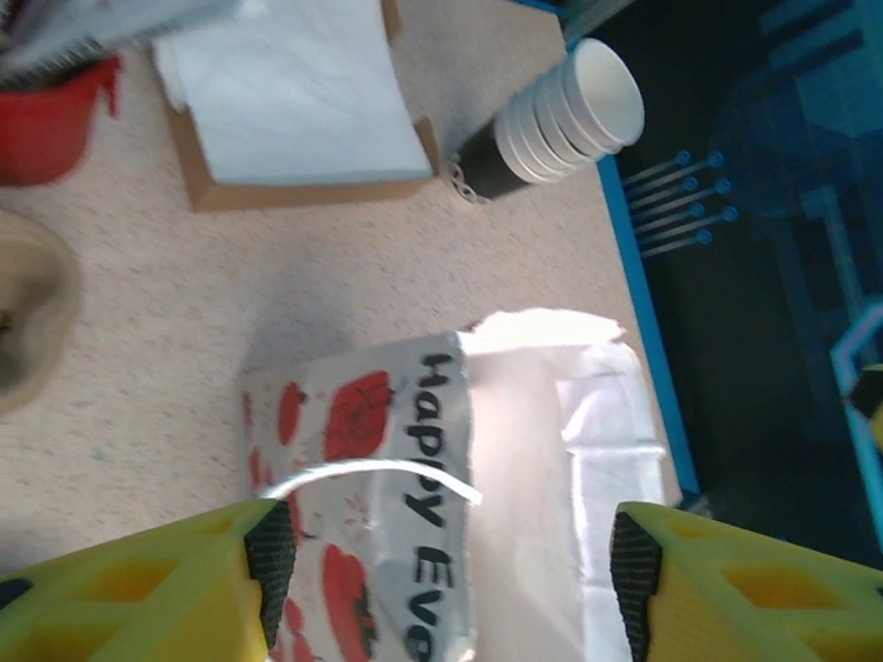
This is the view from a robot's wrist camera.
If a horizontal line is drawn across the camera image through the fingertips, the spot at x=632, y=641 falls below it.
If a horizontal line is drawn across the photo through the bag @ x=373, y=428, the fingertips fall below it.
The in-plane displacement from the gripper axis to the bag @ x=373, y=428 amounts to 3.3 cm left and 7.1 cm down.
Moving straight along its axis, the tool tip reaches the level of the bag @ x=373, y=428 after 12.0 cm.
